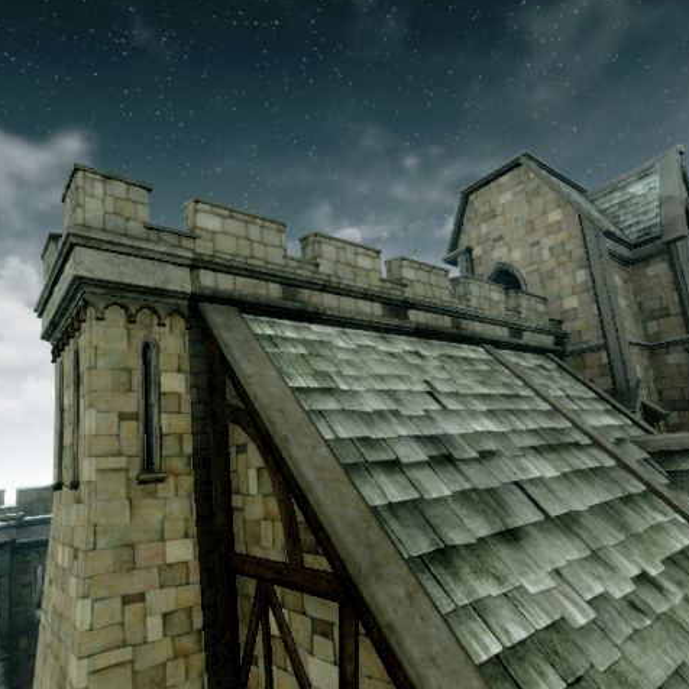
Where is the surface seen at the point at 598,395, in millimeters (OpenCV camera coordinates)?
(8552, 1792, 16180)

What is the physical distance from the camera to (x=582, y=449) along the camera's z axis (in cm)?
1156

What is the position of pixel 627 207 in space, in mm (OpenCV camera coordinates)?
(12045, -5783, 21126)

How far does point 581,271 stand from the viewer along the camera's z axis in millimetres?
18601

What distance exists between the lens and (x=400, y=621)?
188 inches

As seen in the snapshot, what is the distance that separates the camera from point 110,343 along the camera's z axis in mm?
7790

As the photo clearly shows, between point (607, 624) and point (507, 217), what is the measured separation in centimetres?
1785

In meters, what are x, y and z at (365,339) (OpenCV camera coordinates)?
(0.48, -0.10, 11.39)

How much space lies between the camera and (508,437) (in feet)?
33.6

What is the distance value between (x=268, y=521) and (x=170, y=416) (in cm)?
273

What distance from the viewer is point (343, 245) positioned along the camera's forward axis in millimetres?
11856

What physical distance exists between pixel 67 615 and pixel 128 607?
123cm

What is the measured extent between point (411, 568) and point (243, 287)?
633cm

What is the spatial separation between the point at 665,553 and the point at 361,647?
6971mm

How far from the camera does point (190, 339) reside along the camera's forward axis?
8.73m

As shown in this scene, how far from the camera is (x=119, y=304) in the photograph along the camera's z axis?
8008mm

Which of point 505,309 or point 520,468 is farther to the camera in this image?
point 505,309

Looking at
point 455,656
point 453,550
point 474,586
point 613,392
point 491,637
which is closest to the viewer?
point 455,656

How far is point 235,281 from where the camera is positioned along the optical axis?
948cm

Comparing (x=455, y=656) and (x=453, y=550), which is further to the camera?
(x=453, y=550)

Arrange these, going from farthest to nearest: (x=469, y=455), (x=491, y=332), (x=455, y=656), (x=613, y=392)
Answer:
1. (x=613, y=392)
2. (x=491, y=332)
3. (x=469, y=455)
4. (x=455, y=656)

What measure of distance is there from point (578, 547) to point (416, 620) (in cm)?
426

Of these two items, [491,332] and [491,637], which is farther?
[491,332]
